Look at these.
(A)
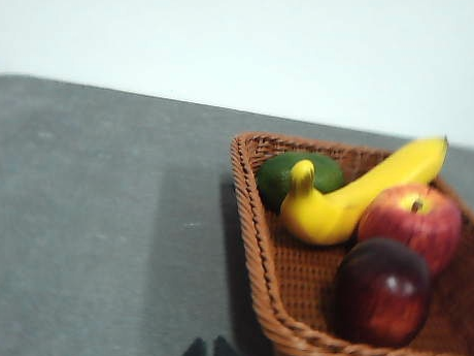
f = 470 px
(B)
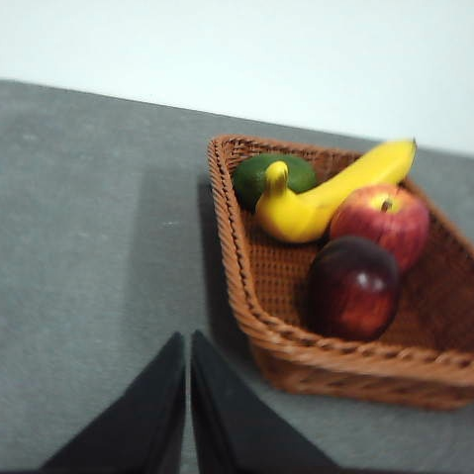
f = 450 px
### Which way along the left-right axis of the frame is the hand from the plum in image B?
left

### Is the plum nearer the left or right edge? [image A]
right

